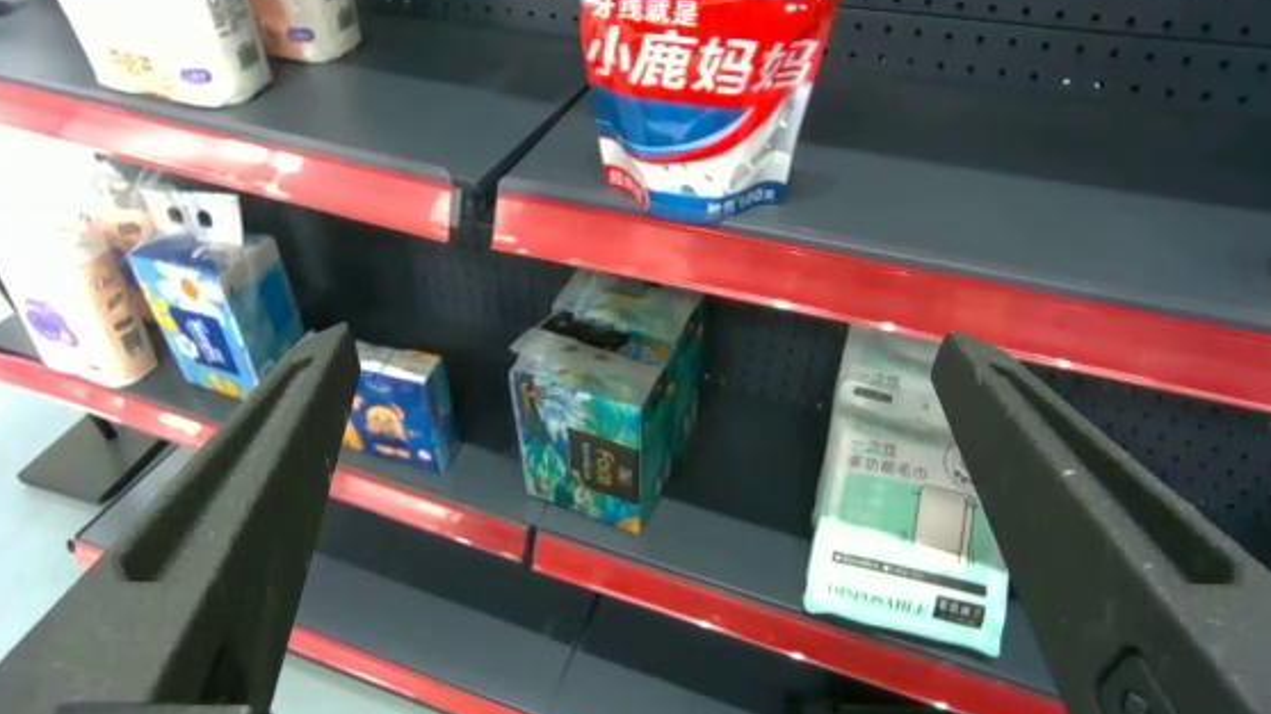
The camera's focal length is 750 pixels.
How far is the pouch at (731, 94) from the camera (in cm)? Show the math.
Actual size ~ 13.1 cm
Edges: (592, 94), (811, 94)
Size in the image = 811 - 592 = 219 px
Distance from the camera = focal length * actual size / size in the image = 750 * 13.1 / 219 = 44.9 cm
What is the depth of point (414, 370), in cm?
73.7
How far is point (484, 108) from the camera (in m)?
0.590
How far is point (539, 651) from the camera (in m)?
1.026
